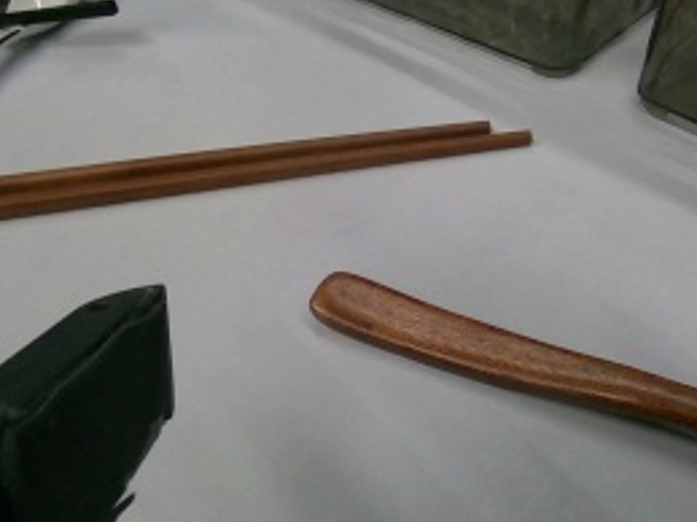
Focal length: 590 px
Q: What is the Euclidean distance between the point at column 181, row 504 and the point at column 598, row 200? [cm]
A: 13.9
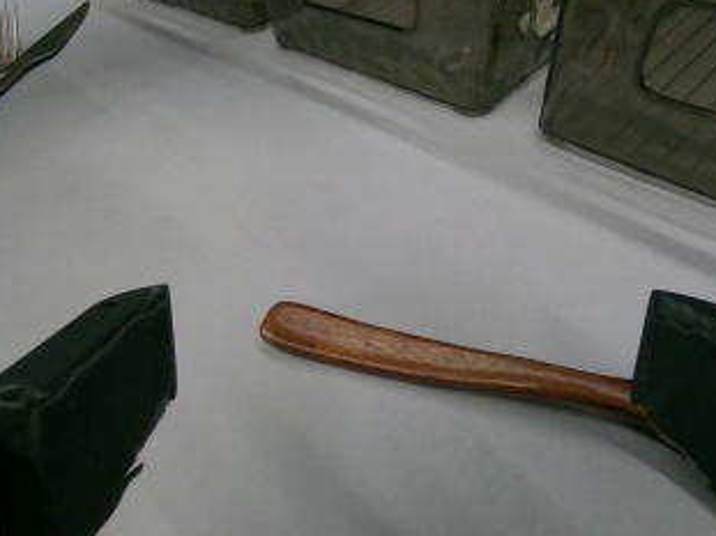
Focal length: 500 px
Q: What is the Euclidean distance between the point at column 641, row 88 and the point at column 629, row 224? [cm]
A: 4.6
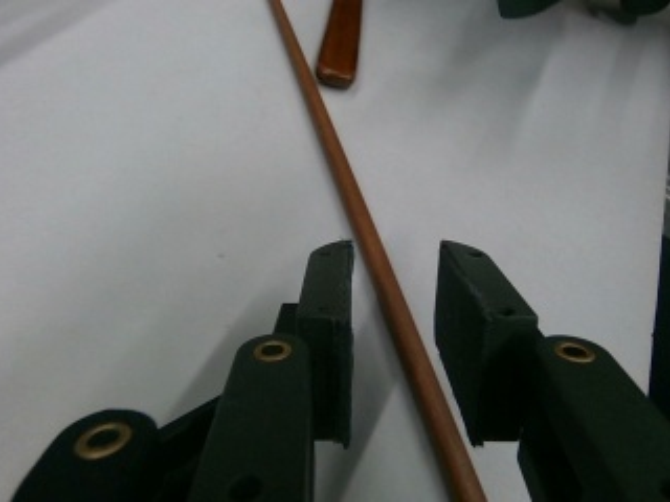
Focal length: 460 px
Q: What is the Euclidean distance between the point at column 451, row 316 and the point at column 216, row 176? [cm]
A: 9.3
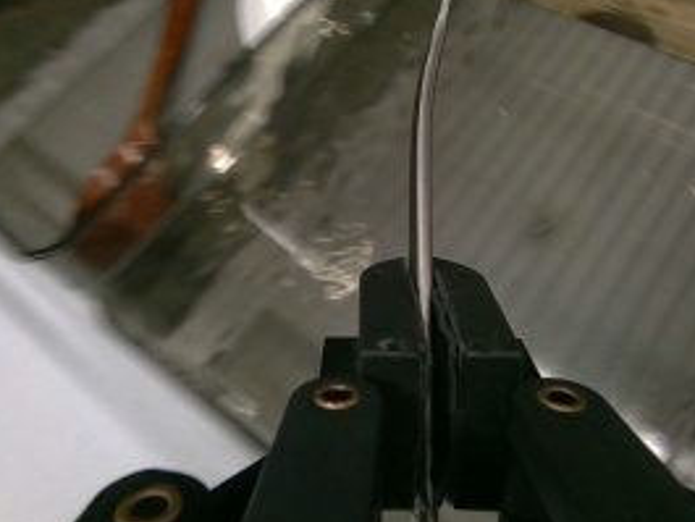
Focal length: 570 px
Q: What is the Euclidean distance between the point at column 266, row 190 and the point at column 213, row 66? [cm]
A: 8.8
